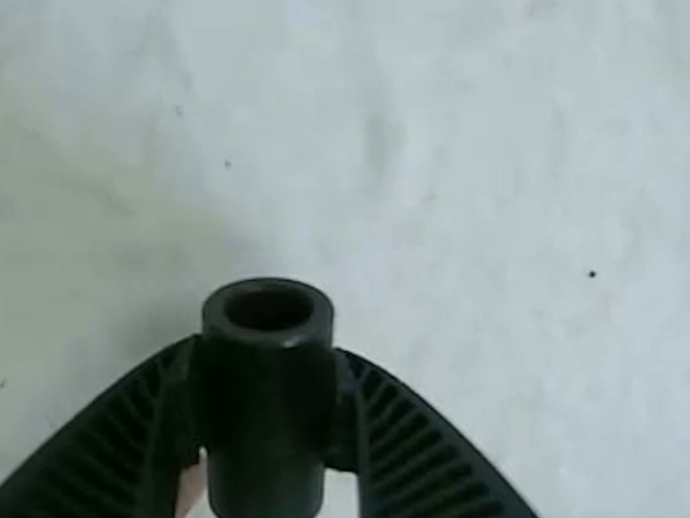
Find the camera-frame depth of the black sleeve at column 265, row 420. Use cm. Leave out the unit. 11.6
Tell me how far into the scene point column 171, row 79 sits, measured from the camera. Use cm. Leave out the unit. 13.6
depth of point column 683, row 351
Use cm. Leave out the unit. 15.2
